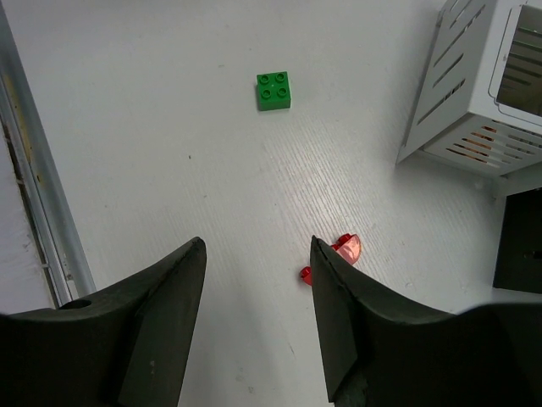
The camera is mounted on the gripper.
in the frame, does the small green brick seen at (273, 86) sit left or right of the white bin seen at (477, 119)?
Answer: Left
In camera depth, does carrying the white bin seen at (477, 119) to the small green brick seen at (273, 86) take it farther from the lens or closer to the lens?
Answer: Farther
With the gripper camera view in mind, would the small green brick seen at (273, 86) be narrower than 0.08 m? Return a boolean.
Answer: True
